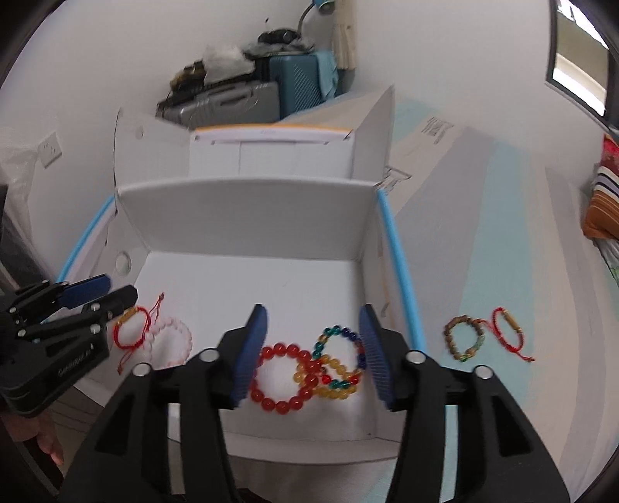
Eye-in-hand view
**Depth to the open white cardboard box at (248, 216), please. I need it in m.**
0.27 m.

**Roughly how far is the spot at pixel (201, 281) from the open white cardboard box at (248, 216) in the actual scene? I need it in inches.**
4 in.

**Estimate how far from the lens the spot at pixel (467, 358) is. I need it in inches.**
9 in.

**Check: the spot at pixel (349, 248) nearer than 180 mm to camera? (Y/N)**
N.

